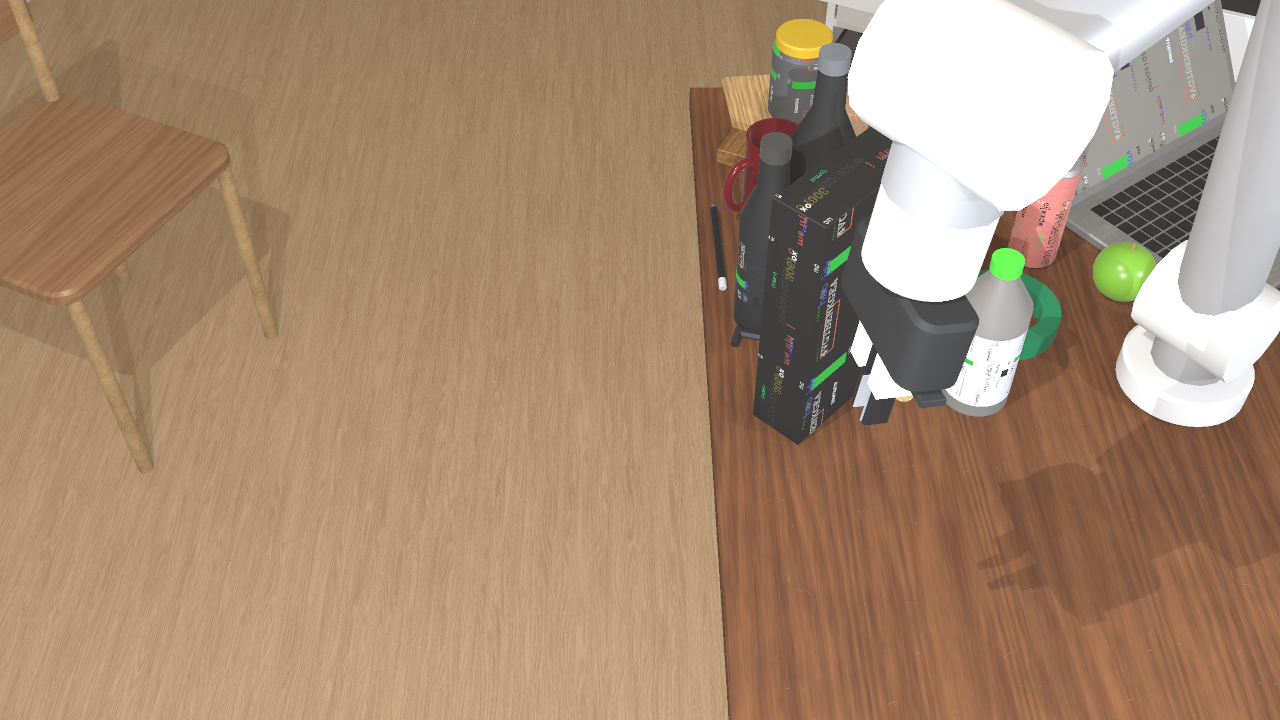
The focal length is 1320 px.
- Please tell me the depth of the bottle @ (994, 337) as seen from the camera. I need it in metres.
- around 1.24 metres
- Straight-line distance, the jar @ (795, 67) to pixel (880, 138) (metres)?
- around 0.43 metres
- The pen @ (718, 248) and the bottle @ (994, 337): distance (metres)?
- around 0.36 metres
